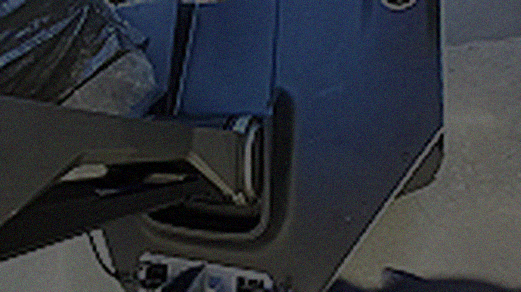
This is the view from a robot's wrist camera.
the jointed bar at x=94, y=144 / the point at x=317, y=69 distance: 31.7 centimetres
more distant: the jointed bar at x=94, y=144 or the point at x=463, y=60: The point at x=463, y=60
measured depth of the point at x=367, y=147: 36.8 centimetres
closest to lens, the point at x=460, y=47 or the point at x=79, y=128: The point at x=79, y=128
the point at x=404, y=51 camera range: 37.2 centimetres
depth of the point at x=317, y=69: 40.0 centimetres
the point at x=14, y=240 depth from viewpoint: 13.2 centimetres
